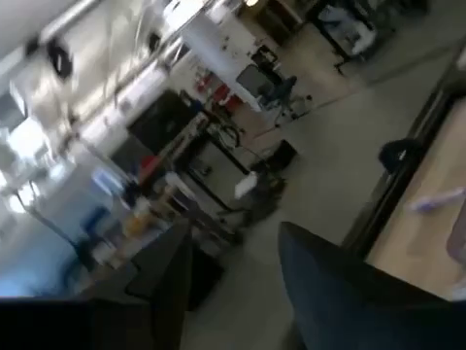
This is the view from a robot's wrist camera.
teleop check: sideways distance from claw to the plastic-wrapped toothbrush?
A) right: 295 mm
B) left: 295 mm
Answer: A
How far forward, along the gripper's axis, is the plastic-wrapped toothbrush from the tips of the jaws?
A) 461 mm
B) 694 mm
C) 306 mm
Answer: C
